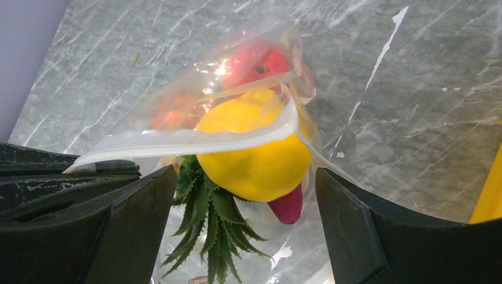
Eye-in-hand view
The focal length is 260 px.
Query: how much distance between gripper fingers and the lemon
Result: 1.0 cm
